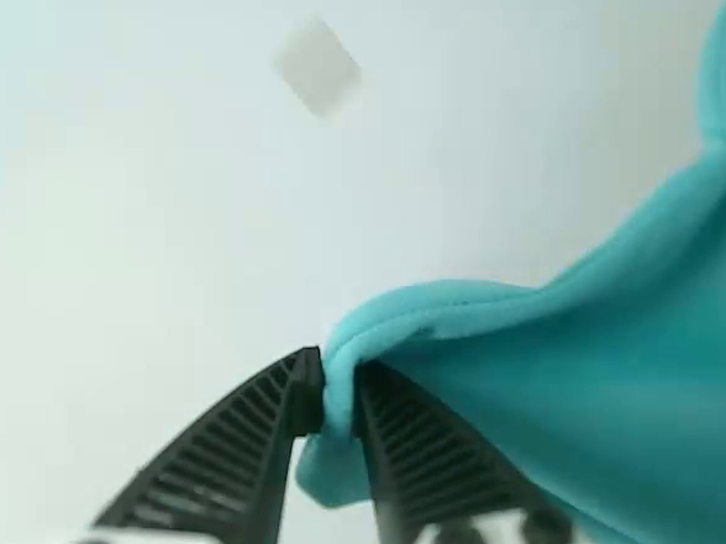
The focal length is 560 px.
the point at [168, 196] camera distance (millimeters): 320
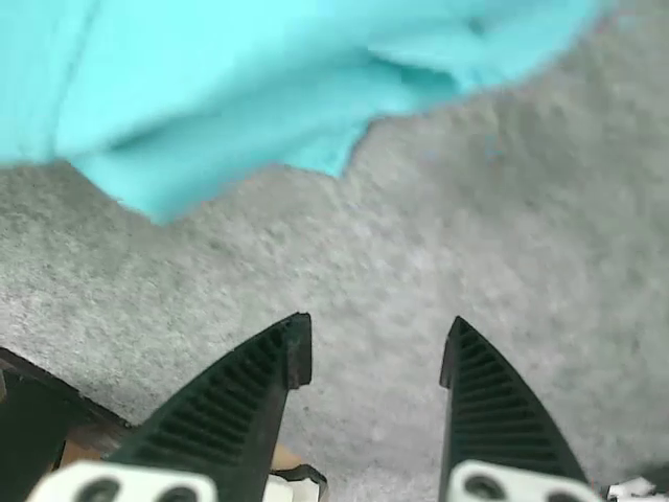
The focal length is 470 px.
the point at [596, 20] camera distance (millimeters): 142
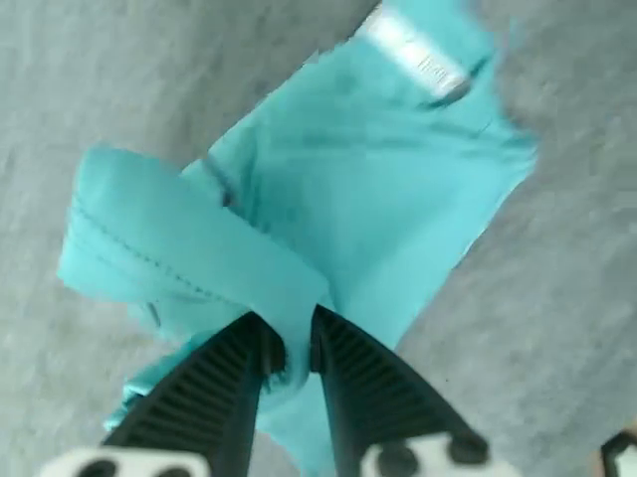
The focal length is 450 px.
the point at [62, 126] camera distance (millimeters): 212
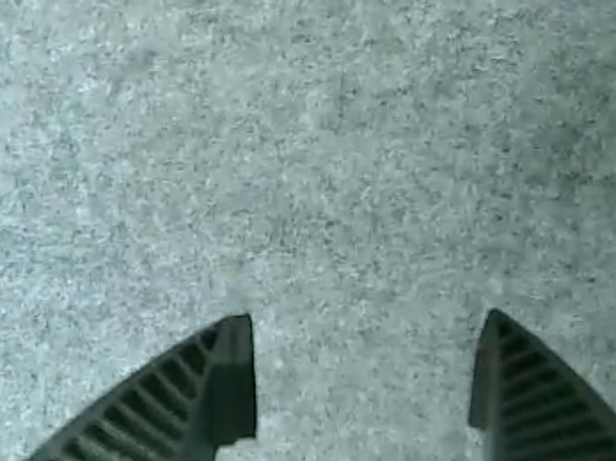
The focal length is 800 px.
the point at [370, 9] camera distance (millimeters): 265
